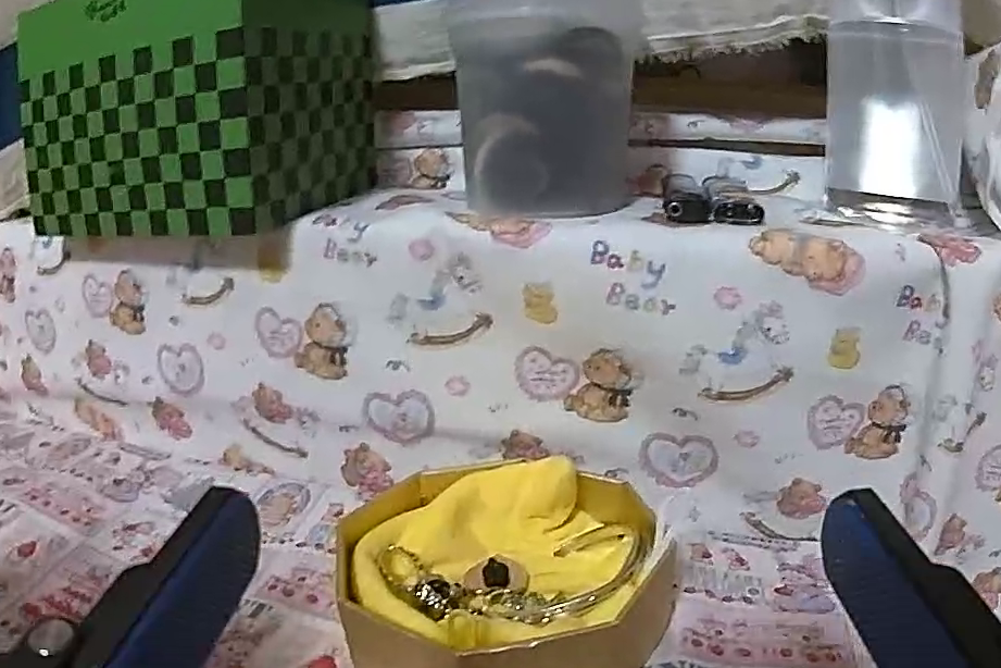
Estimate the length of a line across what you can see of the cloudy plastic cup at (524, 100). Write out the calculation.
True span ~ 7.9 cm
Edge pixels: (458, 106), (631, 93)
Span in pixels = sqrt((631 - 458)**2 + (106 - 93)**2) = 173 px
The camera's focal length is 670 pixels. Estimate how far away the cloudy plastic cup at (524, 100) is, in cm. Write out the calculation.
Depth = focal length * true span / span in pixels = 670 * 7.9 / 173 = 30.6 cm
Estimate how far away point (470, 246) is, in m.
0.282
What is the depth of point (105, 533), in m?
0.267
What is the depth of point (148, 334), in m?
0.327
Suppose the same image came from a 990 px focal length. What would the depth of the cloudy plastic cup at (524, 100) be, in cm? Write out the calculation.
Depth = focal length * true span / span in pixels = 990 * 7.9 / 173 = 45.2 cm
